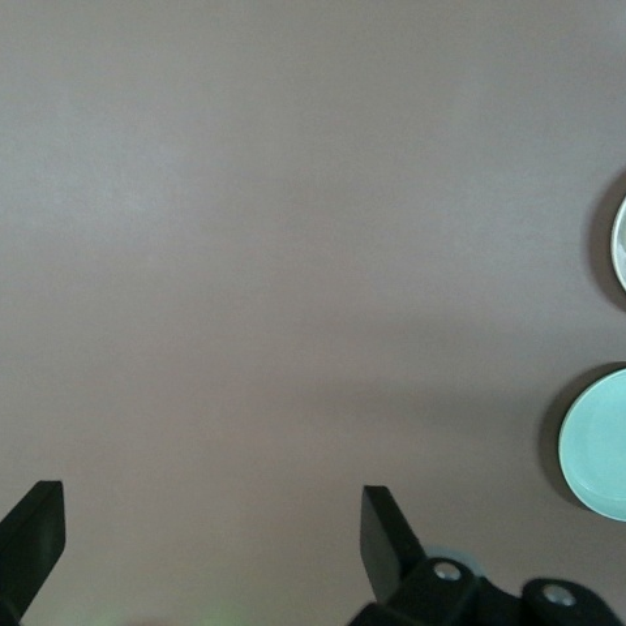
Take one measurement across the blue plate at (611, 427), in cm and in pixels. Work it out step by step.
True span ~ 17.8 cm
Opposite edges: (609, 374), (609, 517)
Apparent span = 517 - 374 = 143 px
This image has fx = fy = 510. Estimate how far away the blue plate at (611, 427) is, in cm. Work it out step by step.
Depth = focal length * true span / apparent span = 510 * 17.8 / 143 = 63.5 cm
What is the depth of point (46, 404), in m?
0.642
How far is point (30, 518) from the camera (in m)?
0.127
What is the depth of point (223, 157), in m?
0.589
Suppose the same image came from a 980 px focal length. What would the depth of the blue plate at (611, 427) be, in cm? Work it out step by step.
Depth = focal length * true span / apparent span = 980 * 17.8 / 143 = 122.0 cm
